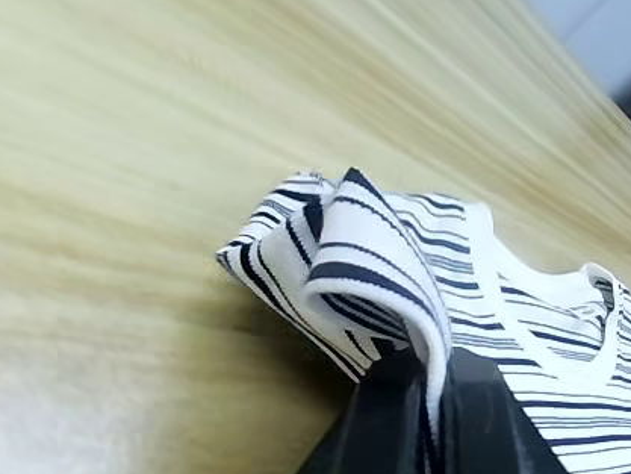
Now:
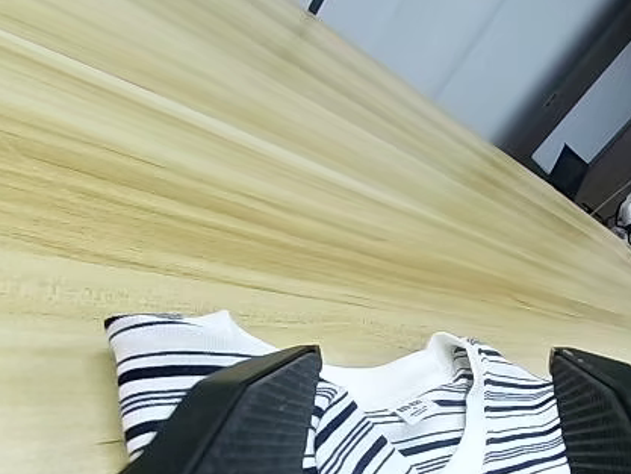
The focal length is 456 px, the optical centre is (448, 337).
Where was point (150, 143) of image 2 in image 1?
[390, 57]
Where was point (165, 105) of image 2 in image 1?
[395, 25]
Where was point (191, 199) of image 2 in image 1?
[416, 109]
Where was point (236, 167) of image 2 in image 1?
[440, 89]
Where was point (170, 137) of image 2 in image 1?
[400, 54]
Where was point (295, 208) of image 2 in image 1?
[476, 133]
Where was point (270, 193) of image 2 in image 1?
[460, 116]
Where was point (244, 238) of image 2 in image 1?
[447, 149]
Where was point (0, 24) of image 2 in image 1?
out of view
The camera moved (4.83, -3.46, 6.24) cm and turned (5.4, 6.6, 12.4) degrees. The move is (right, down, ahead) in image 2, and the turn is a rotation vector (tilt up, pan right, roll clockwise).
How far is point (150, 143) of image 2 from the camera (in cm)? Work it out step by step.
Match in image 1: (390, 57)
Lens distortion: small
With the camera's turn undone = (390, 57) rotated by (-5.4, -6.6, -12.4) degrees = (287, 130)
Disparity in x = 287 − 150 = 137 px
Pixels from centre = 287 − 448 = -161 px
Depth = (focal length × move right − pixels from centre × move ahead) ÷ disparity = (456 × 4.83 − (-161) × 6.24) ÷ 137 = (2202.48 − (-1004.64)) ÷ 137 = 3207.12 ÷ 137 = 23.4 cm
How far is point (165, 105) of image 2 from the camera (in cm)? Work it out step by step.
Match in image 1: (395, 25)
Lens distortion: small
With the camera's turn undone = (395, 25) rotated by (-5.4, -6.6, -12.4) degrees = (286, 100)
Disparity in x = 286 − 165 = 121 px
Pixels from centre = 286 − 448 = -162 px
Depth = (focal length × move right − pixels from centre × move ahead) ÷ disparity = (456 × 4.83 − (-162) × 6.24) ÷ 121 = (2202.48 − (-1010.88)) ÷ 121 = 3213.36 ÷ 121 = 26.6 cm
